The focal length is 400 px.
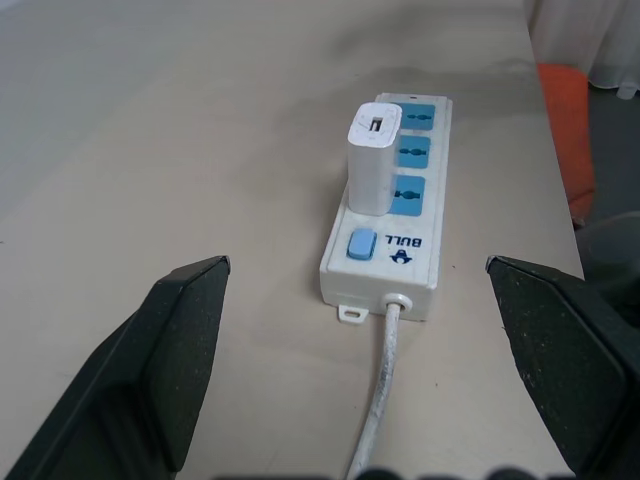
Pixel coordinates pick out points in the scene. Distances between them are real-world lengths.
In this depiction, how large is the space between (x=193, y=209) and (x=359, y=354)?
0.507 ft

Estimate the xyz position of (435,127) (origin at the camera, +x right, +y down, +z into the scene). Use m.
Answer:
(0.075, -0.074, 0.255)

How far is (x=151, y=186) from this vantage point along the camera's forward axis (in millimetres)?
294

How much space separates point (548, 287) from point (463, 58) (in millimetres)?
382

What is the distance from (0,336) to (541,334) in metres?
0.27

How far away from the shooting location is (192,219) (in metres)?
0.27

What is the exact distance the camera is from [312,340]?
0.660 ft

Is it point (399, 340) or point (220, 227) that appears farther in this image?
point (220, 227)

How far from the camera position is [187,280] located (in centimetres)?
7.8

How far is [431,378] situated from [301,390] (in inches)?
2.41

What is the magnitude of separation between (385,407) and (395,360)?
0.02 m

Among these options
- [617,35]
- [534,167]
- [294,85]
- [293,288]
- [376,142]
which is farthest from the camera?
[617,35]

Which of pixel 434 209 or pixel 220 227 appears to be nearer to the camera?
pixel 434 209

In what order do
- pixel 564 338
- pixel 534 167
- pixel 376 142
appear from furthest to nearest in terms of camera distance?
pixel 534 167 → pixel 376 142 → pixel 564 338

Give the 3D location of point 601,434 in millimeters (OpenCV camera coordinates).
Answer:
(44, 30, 61)

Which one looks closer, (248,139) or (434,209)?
(434,209)

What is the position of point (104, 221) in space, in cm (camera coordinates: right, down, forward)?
(-15.0, -1.4, 27.2)

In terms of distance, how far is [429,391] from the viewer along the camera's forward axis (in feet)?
0.59

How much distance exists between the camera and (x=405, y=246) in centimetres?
19.3

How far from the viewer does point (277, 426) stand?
6.89 inches

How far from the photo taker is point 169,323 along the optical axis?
0.07m

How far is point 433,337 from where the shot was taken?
197 millimetres

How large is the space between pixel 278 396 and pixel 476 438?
8.8 centimetres
